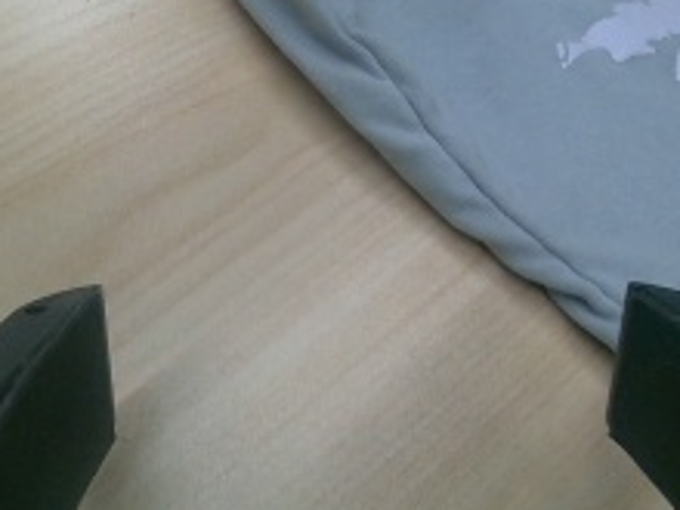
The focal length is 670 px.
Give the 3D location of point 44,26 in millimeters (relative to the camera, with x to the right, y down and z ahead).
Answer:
(-70, -54, 157)

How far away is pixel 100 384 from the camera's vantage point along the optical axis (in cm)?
9.7

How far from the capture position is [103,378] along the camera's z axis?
0.333 feet

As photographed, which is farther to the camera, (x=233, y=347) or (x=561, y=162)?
(x=561, y=162)

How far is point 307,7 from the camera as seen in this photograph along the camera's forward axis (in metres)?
0.144

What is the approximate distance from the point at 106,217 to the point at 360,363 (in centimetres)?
5.8

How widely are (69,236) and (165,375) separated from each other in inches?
1.40

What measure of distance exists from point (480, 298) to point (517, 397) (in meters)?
0.021

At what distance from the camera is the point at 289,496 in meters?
0.107

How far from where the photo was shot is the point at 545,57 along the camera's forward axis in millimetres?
166

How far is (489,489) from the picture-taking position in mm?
112

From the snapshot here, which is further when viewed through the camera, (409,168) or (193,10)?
(193,10)

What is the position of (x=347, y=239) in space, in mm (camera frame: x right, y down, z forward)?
(1, -3, 135)

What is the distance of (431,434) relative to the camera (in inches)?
4.58

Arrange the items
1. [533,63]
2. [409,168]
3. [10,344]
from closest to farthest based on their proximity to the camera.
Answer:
[10,344], [409,168], [533,63]

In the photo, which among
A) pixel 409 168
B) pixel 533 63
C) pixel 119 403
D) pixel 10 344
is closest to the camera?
pixel 10 344

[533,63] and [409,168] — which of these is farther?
[533,63]

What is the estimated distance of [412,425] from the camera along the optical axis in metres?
0.117

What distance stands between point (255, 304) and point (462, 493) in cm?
4.9

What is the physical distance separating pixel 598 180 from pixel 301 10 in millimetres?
73

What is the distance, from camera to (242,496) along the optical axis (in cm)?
10.6

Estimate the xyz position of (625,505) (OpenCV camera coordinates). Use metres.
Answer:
(0.048, 0.042, 0.114)

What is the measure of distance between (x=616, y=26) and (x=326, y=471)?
134 millimetres
